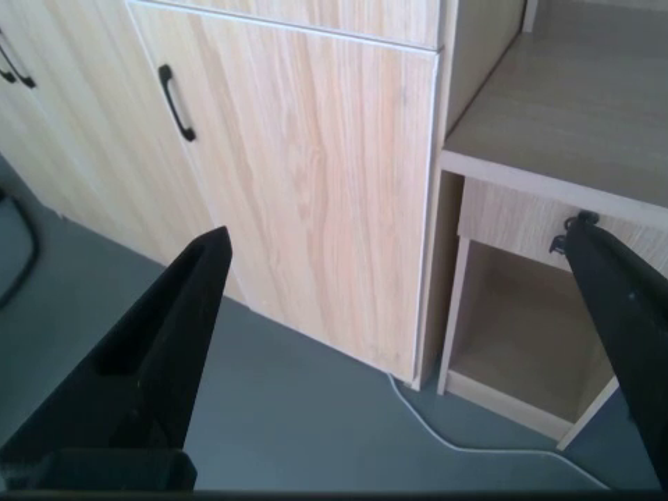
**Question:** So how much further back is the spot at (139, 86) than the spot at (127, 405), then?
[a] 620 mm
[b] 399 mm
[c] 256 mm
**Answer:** [a] 620 mm

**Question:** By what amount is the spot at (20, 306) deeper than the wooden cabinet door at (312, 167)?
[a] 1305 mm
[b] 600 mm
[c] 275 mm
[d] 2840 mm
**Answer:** [b] 600 mm

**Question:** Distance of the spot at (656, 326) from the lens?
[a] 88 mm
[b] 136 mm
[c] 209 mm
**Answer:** [a] 88 mm

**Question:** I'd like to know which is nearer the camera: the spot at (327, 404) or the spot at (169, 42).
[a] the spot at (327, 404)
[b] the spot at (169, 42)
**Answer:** [b] the spot at (169, 42)

